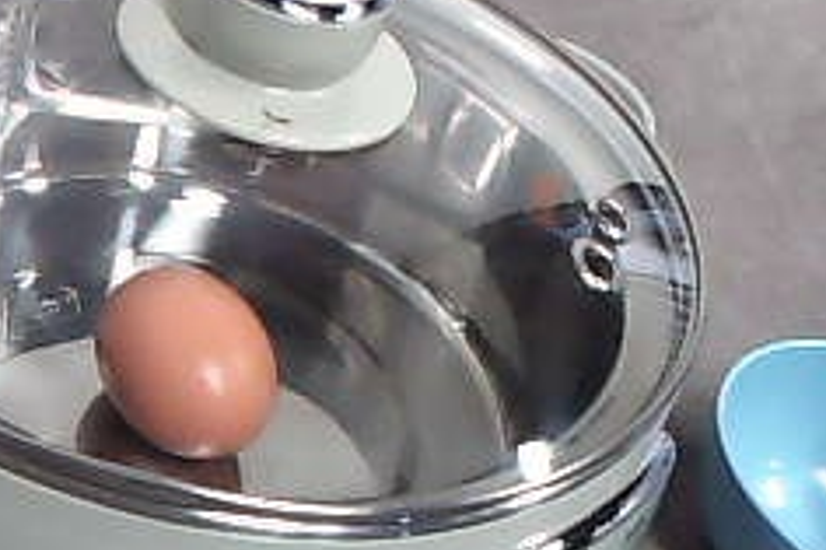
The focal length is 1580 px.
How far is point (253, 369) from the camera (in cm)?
42.1
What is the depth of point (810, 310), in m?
0.666
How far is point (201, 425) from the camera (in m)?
0.416
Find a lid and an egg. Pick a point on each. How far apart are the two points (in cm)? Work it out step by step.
Lid: at (1, 96), depth: about 43.4 cm
Egg: at (187, 359), depth: about 41.3 cm
Gap in the image plane: about 9.0 cm
Depth gap = 43.4 - 41.3 = 2.1 cm
Distance = sqrt(gap in the image plane^2 + depth gap^2) = sqrt(9.0^2 + 2.1^2) = 9.2 cm
